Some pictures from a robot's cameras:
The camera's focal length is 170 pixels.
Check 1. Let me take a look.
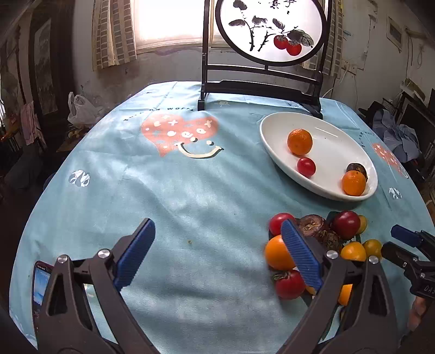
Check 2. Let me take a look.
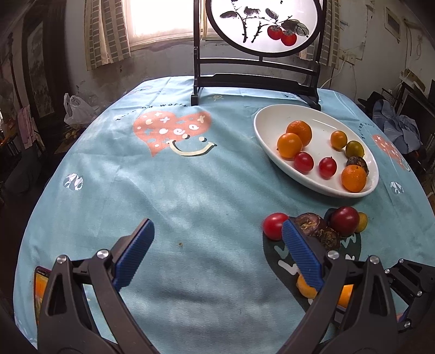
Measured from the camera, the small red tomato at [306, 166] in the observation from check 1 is 9 inches away.
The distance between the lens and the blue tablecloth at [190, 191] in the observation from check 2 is 8 inches.
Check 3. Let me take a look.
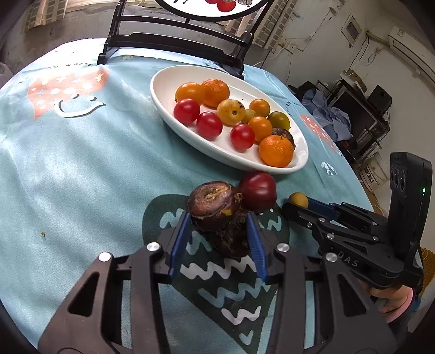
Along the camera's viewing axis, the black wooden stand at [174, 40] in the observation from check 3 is 12 inches out.
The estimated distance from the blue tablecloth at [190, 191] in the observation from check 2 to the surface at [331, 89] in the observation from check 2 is 49 inches.
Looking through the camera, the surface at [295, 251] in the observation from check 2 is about 3 inches away.
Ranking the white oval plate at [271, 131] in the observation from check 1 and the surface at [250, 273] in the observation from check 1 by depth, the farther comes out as the white oval plate at [271, 131] in the observation from check 1.
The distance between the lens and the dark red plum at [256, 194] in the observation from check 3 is 6 inches.
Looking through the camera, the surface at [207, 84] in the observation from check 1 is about 17 inches away.
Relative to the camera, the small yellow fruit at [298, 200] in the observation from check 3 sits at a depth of 7 inches.
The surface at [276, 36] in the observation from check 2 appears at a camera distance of 12 inches.
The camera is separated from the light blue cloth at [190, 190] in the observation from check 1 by 8 inches.
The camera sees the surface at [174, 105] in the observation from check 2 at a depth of 14 inches.
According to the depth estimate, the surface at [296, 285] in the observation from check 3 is 2 inches from the camera.
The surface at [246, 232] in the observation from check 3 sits 4 inches from the camera.
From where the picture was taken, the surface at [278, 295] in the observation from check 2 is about 5 inches away.
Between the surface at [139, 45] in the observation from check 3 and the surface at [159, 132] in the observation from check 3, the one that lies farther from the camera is the surface at [139, 45] in the observation from check 3.
